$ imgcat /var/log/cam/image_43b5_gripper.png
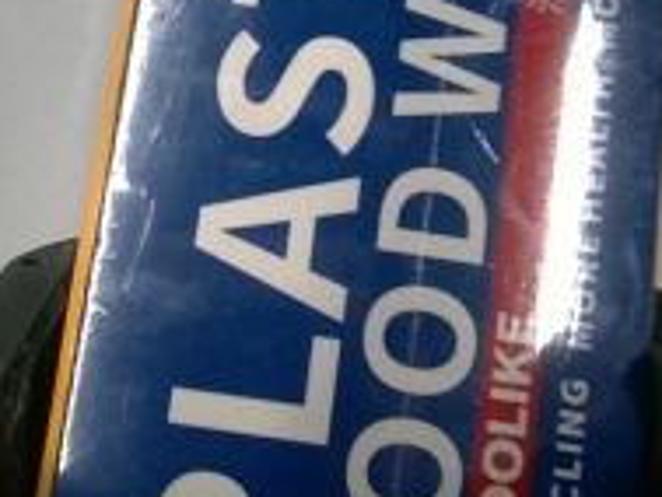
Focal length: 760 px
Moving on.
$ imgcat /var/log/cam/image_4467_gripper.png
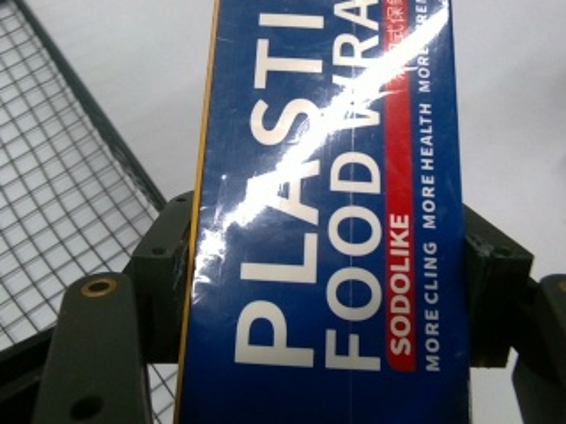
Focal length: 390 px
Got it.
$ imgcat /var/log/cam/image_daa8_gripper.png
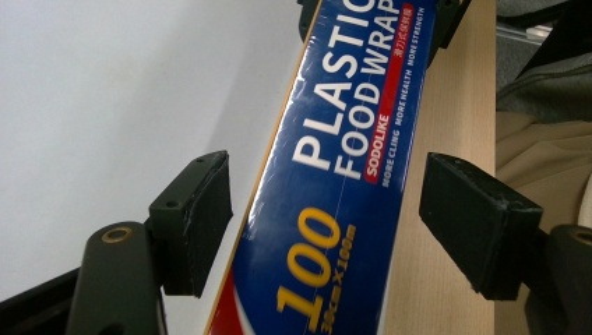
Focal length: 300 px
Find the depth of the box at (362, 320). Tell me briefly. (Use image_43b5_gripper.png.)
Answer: Depth: 68 mm.
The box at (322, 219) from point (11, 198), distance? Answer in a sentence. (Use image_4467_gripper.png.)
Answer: It's about 248 mm.
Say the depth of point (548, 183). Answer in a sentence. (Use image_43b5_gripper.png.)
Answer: I'd say 72 mm.
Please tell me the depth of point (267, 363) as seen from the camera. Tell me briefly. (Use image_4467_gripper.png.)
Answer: Looks like 67 mm.
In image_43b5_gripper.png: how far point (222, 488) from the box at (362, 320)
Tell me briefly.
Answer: approx 19 mm
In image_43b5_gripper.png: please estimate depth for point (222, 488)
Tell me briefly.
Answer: 64 mm or so.
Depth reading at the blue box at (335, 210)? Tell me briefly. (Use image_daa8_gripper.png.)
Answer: Approximately 103 mm.
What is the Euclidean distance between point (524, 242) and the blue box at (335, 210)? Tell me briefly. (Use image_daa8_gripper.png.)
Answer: Roughly 52 mm in a straight line.
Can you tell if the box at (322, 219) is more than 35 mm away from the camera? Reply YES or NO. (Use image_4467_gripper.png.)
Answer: YES.
